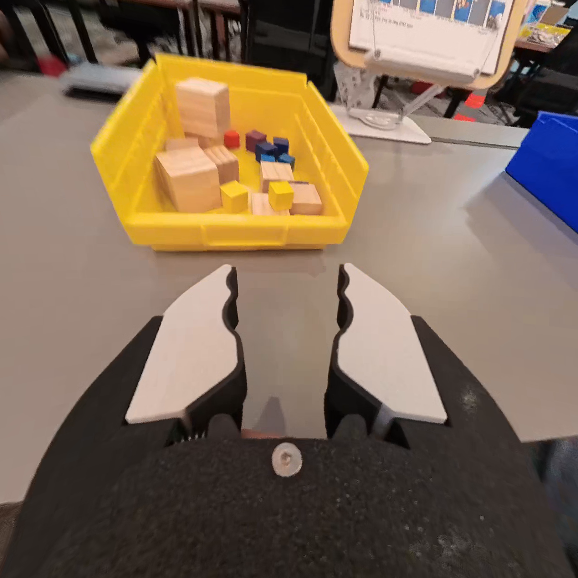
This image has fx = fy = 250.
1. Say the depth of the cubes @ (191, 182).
0.27 metres
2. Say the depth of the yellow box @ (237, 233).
0.24 metres
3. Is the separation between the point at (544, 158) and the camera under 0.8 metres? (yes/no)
yes
